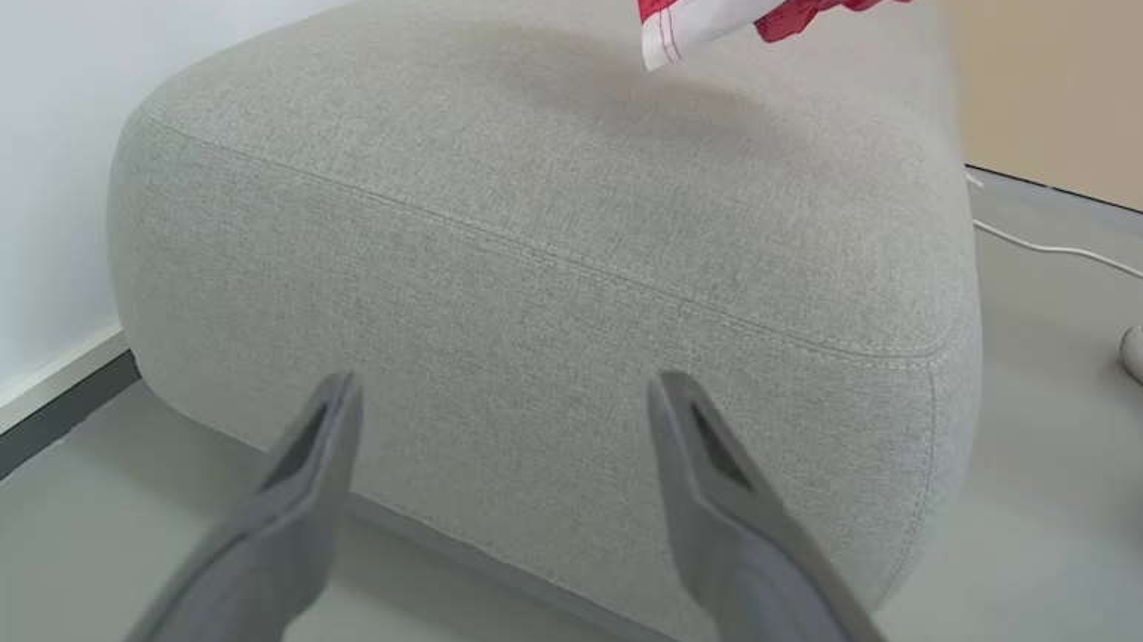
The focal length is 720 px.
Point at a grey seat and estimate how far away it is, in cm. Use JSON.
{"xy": [559, 205], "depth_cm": 38.0}
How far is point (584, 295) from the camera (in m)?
0.367
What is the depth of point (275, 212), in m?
0.408
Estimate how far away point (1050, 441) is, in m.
0.765
